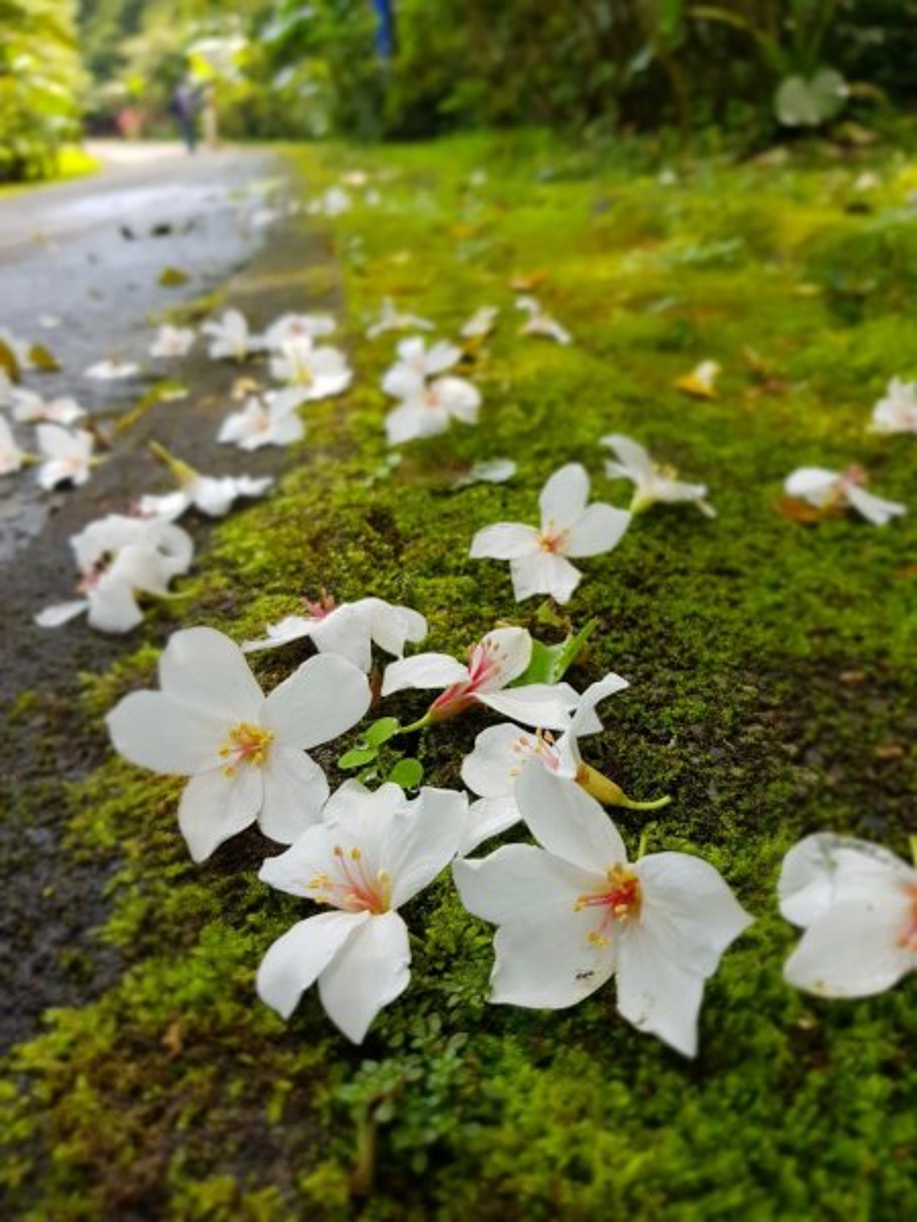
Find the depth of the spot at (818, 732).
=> 28.0 cm
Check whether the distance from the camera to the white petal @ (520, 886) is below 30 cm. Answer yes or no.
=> Yes
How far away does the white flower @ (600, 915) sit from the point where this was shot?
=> 19.8 cm
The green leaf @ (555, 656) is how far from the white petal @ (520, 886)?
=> 5.8 cm
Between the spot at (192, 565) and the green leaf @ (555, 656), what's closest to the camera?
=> The green leaf @ (555, 656)
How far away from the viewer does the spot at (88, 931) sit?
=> 22.1 cm
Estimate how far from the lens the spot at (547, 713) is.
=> 22.7 cm
